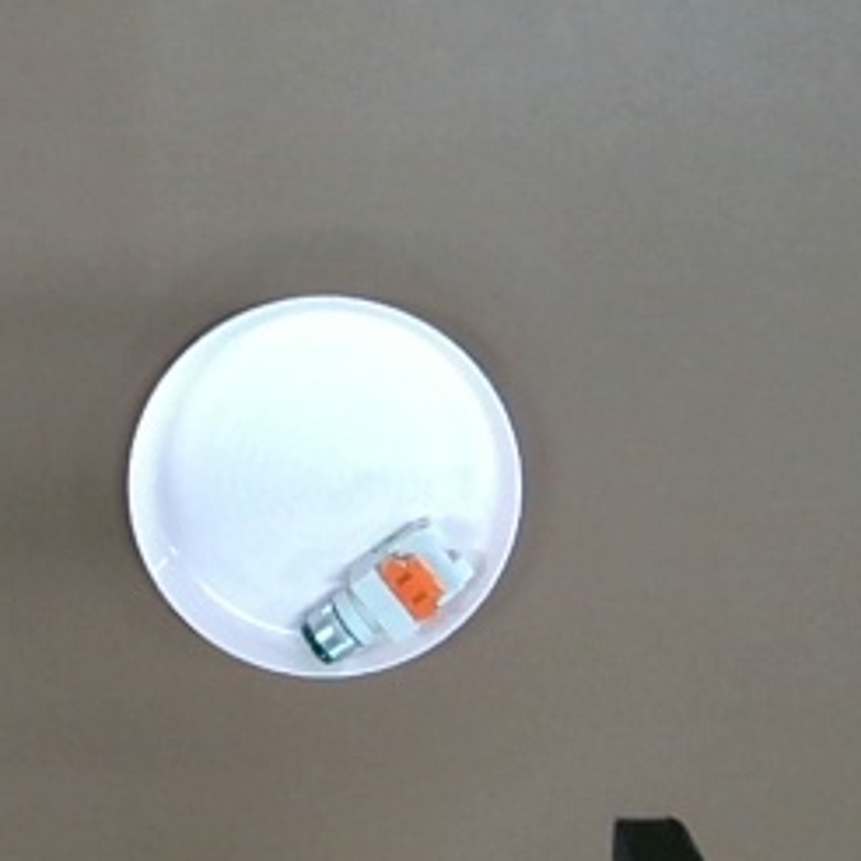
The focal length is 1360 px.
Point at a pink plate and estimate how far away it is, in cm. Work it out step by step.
Position in the image: (299, 460)
Edges: (152, 572), (500, 399)
Apparent span = sqrt((500 - 152)**2 + (572 - 399)**2) = 389 px
Real span ~ 18.4 cm
Distance = focal length * real span / apparent span = 1360 * 18.4 / 389 = 64.3 cm
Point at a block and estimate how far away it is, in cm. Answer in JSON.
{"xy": [393, 600], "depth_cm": 63.6}
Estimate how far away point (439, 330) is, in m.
0.641
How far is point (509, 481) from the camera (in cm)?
64.1
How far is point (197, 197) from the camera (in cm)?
63.3
